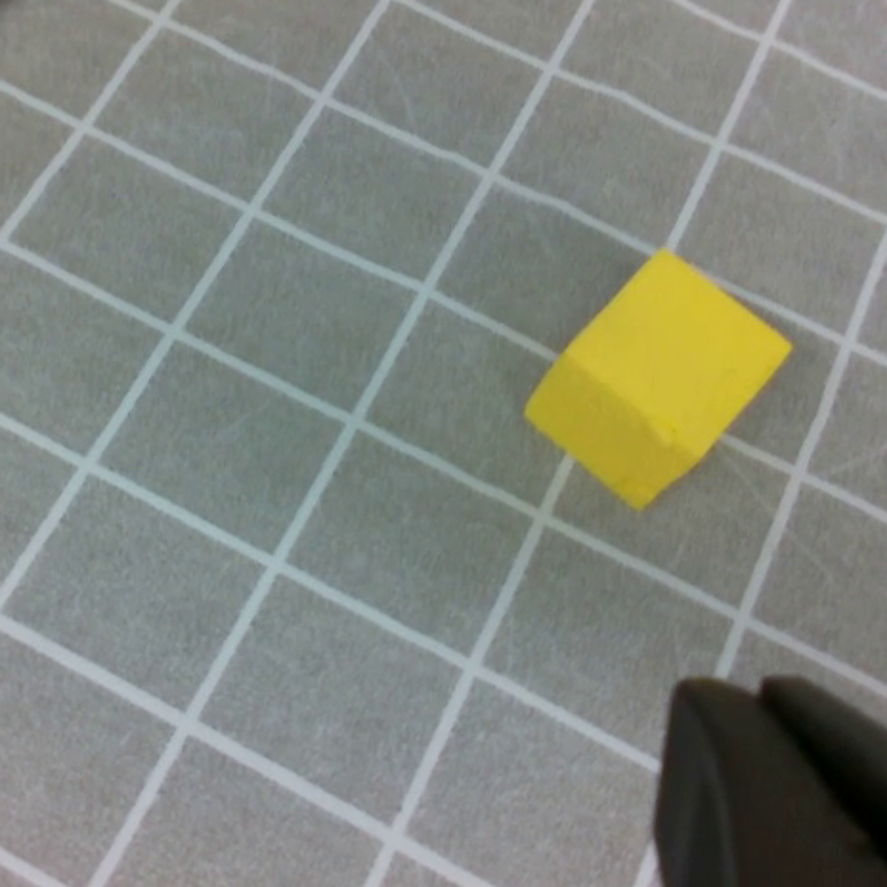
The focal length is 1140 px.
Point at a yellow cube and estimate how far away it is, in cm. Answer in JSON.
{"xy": [660, 375], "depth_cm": 23.9}
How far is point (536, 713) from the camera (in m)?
0.247
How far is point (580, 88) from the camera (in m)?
0.310
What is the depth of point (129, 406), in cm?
26.7
